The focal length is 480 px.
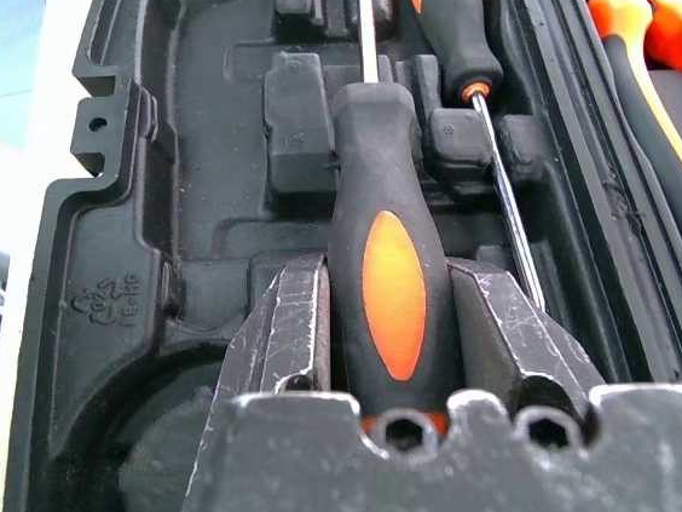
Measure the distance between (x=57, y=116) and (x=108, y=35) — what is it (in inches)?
1.50

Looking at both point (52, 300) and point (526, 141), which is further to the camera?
point (526, 141)

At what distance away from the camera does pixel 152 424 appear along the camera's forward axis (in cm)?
10.9

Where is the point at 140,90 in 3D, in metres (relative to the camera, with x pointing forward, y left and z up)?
(0.142, 0.059, 0.049)

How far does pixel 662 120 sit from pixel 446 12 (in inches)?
3.00

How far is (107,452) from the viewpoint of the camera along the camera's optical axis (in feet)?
0.350

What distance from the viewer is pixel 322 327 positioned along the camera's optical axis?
73 millimetres

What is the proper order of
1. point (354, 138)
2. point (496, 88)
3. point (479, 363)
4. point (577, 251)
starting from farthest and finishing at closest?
point (496, 88), point (577, 251), point (354, 138), point (479, 363)

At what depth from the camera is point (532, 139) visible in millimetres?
140

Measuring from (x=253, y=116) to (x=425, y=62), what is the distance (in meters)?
0.059

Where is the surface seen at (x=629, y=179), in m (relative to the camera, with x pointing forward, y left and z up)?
(0.129, -0.079, 0.021)

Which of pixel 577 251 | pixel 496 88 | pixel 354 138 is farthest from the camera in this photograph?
pixel 496 88

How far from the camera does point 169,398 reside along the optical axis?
11.4cm

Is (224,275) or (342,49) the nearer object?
(224,275)

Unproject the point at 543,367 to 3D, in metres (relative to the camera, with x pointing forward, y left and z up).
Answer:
(0.061, -0.026, -0.014)

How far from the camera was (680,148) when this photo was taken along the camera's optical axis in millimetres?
134

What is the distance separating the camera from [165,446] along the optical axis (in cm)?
10.7

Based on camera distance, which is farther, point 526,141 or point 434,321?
point 526,141

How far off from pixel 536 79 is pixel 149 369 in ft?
0.455

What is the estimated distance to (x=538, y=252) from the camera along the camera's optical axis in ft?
0.437

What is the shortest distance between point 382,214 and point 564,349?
0.040 meters

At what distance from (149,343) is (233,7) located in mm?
135

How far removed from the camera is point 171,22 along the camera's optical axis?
173 millimetres
